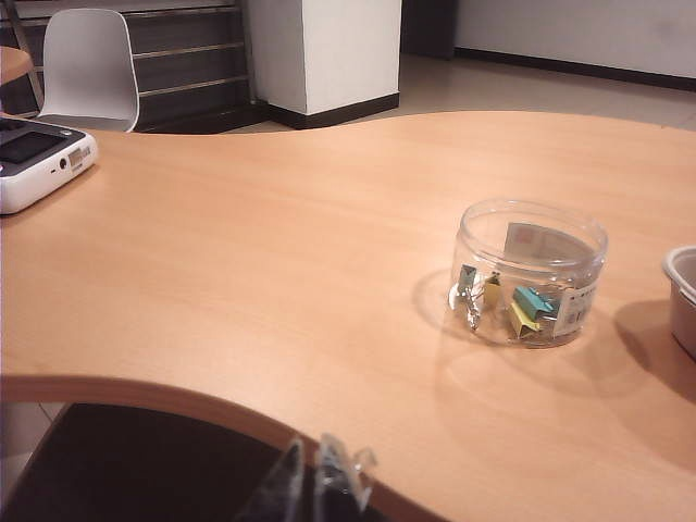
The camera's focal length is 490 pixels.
(1) Looking at this photo, what's the depth of the point at (356,280), in millimeters? Roughly is fine.
Solution: 396
(2) Tell me if the point at (156,33) is farther away than the point at (176,233).
Solution: Yes.
(3) Tell me the distance from the viewpoint to the point at (412,48). Give it in millimeters. Roughly is fine.
Solution: 5266
(4) Need depth of the point at (435,501) from the camera. Give it in millimeters. Roughly is fine.
Solution: 237
